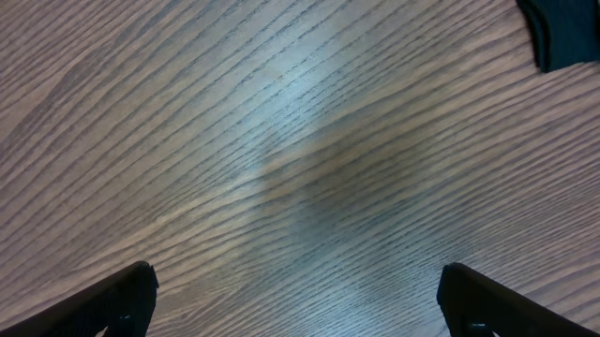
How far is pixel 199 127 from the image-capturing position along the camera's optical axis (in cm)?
20.6

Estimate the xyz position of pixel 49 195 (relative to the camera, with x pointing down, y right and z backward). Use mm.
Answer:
(21, -185, -225)

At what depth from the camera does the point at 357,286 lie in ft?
0.706

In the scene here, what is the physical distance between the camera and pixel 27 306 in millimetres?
243

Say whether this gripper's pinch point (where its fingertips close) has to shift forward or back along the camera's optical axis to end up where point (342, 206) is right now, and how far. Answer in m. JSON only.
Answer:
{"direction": "forward", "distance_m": 0.111}

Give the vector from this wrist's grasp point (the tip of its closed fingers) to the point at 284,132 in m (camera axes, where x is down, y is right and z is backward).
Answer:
(-0.058, -0.008, -0.106)

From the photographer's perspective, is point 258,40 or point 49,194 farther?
point 49,194

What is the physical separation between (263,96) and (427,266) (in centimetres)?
16.0

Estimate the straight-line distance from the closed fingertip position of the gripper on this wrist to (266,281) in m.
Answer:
0.137

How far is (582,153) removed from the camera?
0.611ft

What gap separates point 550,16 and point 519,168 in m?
0.089

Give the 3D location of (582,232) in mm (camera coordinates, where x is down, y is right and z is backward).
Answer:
(42, 184, -194)

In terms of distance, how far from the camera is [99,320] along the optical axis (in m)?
0.069

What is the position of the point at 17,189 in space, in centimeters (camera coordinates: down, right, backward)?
(1.7, -21.0, -22.6)

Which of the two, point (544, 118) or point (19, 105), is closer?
point (544, 118)

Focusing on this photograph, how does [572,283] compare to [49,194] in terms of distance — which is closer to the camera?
[572,283]

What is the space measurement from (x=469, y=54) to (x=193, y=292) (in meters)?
0.248

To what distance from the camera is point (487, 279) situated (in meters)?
0.077

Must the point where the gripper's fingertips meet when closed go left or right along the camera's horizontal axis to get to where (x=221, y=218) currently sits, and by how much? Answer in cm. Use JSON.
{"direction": "left", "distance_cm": 5.3}

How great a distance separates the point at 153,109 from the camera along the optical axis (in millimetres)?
207

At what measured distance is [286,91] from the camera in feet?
0.645

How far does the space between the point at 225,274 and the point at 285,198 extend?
0.074m

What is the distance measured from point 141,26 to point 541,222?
0.291m

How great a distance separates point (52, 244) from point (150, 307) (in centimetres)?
19.9

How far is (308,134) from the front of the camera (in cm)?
20.0
